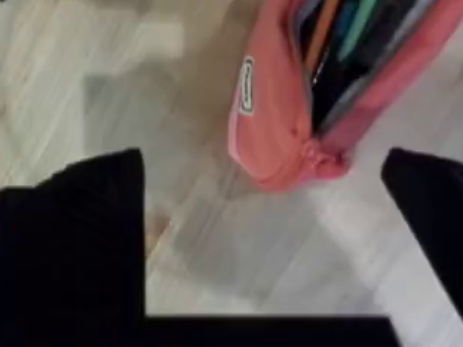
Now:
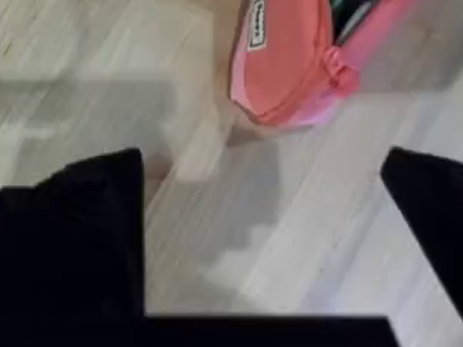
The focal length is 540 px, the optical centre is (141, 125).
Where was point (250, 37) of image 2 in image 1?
[241, 99]
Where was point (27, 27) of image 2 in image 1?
[19, 89]
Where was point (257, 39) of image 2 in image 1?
[246, 104]
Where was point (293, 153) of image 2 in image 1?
[298, 205]
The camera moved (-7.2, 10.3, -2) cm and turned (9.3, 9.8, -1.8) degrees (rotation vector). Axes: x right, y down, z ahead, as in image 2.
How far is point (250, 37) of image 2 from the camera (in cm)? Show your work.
Match in image 1: (241, 99)
Lens distortion: small
Without the rotation = (241, 99) rotated by (-9.3, -9.8, 1.8) degrees = (147, 189)
Parallax in y = 189 − 37 = 152 px
Pixels from centre = 189 − 125 = 64 px
Depth = (focal length × move down − pixels from centre × move ahead) / parallax = (540 × 10.3 − 64 × (-2)) / 152 = (5562 − (-128)) / 152 = 5690 / 152 = 37.4 cm
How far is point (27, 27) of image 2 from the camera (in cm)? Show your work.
Match in image 1: (19, 89)
Lens distortion: small
Without the rotation = (19, 89) rotated by (-9.3, -9.8, 1.8) degrees = (-84, 172)
Parallax in y = 172 − 27 = 145 px
Pixels from centre = 172 − 125 = 47 px
Depth = (focal length × move down − pixels from centre × move ahead) / parallax = (540 × 10.3 − 47 × (-2)) / 145 = (5562 − (-94)) / 145 = 5656 / 145 = 39.0 cm
